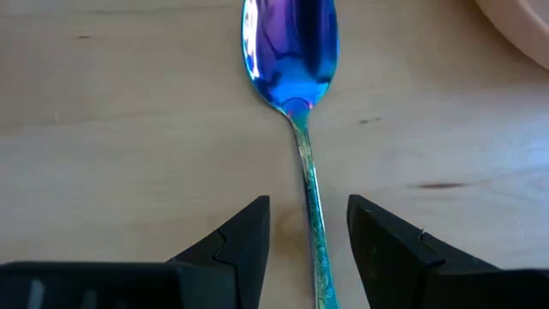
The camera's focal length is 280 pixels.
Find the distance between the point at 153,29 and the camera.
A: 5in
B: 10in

A

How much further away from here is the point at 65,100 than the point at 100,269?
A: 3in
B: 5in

A

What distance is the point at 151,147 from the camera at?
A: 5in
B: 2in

A

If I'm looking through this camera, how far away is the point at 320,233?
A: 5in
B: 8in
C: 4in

A

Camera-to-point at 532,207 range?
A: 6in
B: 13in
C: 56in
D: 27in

A

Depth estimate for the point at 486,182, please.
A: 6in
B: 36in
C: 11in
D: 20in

A

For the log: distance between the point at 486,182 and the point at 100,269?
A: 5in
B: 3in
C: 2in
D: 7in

D

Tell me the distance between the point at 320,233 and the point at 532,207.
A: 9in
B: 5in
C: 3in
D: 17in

B

